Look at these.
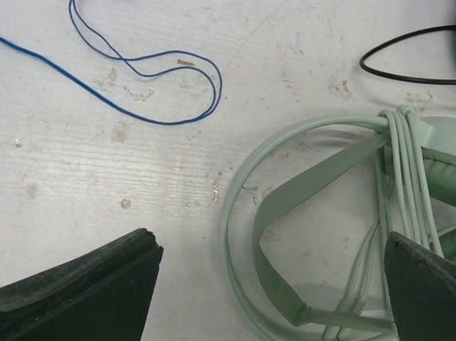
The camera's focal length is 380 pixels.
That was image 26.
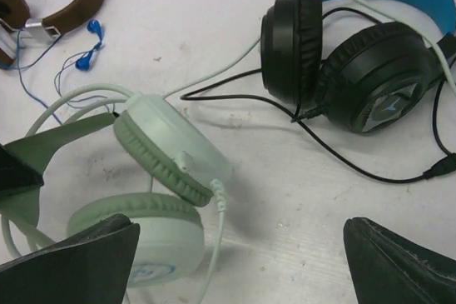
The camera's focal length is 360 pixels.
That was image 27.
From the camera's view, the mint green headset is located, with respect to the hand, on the left.
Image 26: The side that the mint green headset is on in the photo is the right.
